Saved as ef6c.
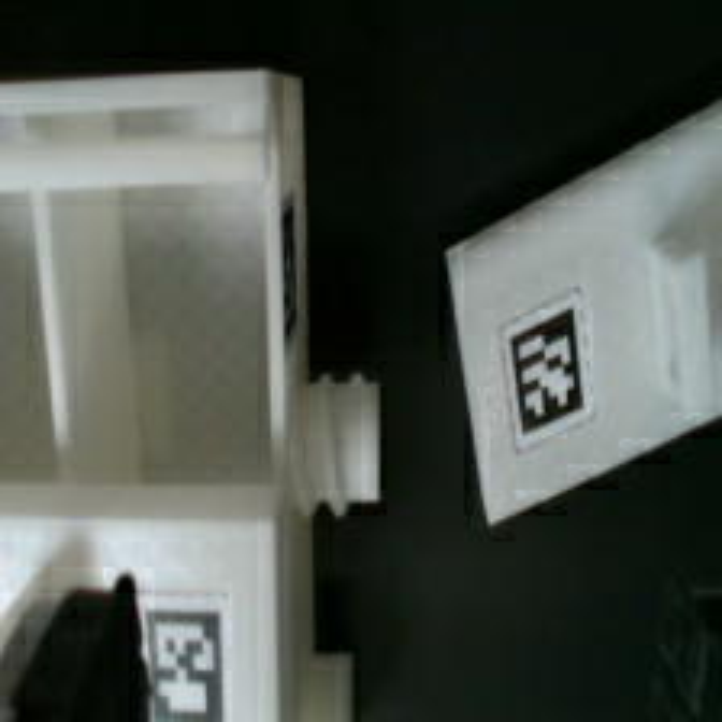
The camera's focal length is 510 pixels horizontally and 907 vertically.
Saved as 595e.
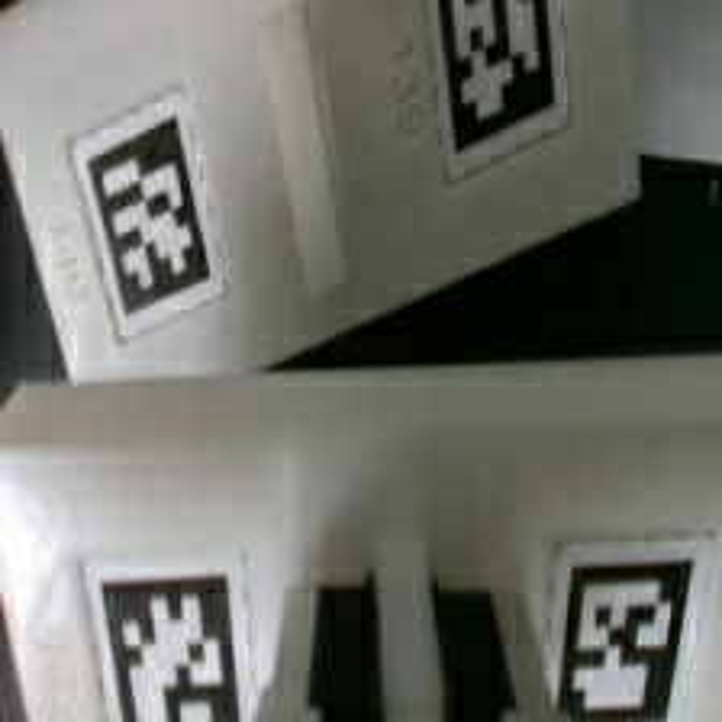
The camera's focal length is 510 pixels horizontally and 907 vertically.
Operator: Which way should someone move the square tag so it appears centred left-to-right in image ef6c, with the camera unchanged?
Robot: left
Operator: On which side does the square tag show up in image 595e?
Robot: left
